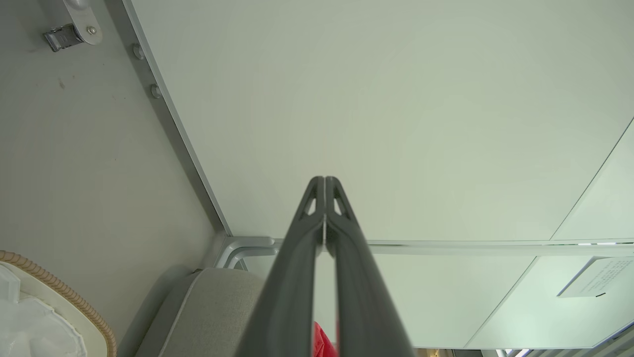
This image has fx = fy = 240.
Q: Report the depth value at point column 425, row 60.
A: 19.8 inches
Q: Let me know the depth of point column 449, row 208.
A: 29.7 inches
Q: quick q: point column 166, row 276 farther from cam than point column 186, row 335?
A: Yes
Q: Estimate the distance from the camera to point column 77, row 121.
A: 17.8 inches
Q: please estimate depth for point column 429, row 225
A: 32.1 inches
Q: does the camera sit more than 43 inches from point column 249, row 169
A: No
Q: Quick check: how far is point column 449, row 208 from point column 425, row 60?
A: 18.5 inches
